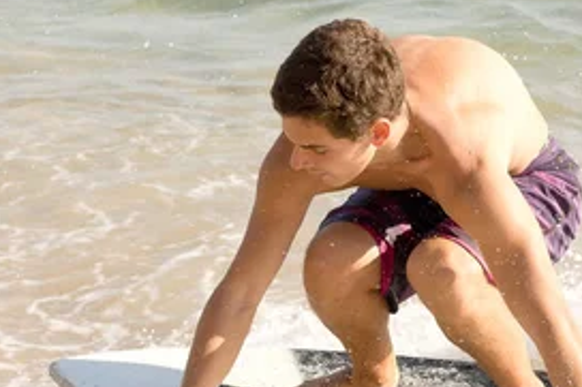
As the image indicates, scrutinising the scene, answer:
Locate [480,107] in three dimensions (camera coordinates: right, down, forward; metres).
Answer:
(0.49, -0.22, 4.34)

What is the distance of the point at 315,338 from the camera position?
5.79 metres

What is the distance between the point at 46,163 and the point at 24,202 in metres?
0.44

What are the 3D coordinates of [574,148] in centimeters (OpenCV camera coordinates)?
(127, -20, 750)

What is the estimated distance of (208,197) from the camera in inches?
274

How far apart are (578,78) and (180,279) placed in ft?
9.43

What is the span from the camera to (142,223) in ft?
22.0

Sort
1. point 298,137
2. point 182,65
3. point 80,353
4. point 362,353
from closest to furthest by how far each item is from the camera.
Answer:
point 298,137 < point 362,353 < point 80,353 < point 182,65

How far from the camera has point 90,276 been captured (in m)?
6.25

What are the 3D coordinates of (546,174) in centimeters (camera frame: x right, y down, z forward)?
(74, -6, 481)

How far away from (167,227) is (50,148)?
106cm

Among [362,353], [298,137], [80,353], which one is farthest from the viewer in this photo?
[80,353]

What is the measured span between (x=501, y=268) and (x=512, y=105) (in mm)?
581

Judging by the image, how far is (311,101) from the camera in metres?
3.76

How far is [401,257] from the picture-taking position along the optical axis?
14.7 feet

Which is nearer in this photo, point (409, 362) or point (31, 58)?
point (409, 362)

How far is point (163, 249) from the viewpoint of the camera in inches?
255

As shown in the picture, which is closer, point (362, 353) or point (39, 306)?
point (362, 353)

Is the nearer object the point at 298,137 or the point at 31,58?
the point at 298,137

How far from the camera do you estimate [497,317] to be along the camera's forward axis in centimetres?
443

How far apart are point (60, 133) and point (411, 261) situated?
11.6 ft

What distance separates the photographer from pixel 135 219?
674 centimetres

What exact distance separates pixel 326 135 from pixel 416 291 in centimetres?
81
